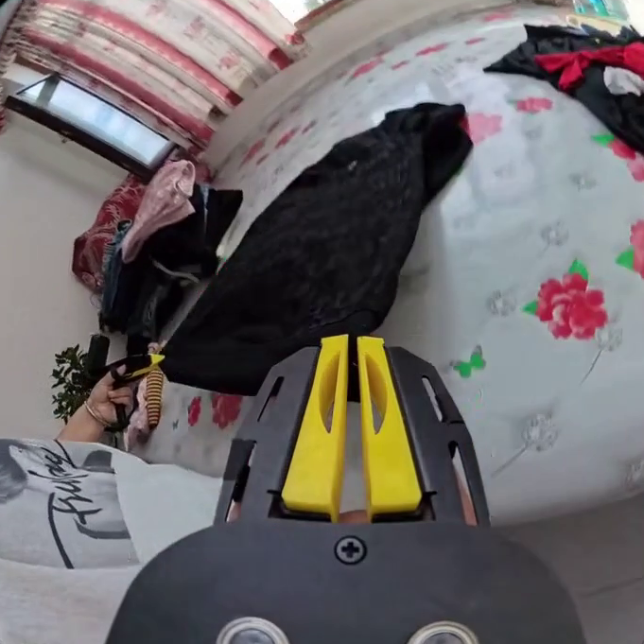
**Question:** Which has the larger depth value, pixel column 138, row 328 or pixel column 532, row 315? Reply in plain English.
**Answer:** Looks like pixel column 138, row 328.

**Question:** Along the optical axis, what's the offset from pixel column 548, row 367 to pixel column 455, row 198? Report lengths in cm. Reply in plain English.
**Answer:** It's 21.2 cm farther away.

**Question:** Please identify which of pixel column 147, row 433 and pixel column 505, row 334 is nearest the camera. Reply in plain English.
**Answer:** Closer: pixel column 505, row 334

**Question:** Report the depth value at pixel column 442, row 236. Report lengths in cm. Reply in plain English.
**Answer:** It's about 47.4 cm away.

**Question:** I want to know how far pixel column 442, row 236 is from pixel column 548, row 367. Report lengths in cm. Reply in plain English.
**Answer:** approx 30.9 cm

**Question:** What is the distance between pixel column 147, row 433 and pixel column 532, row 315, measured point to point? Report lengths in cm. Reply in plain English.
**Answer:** The distance is about 146.3 cm.

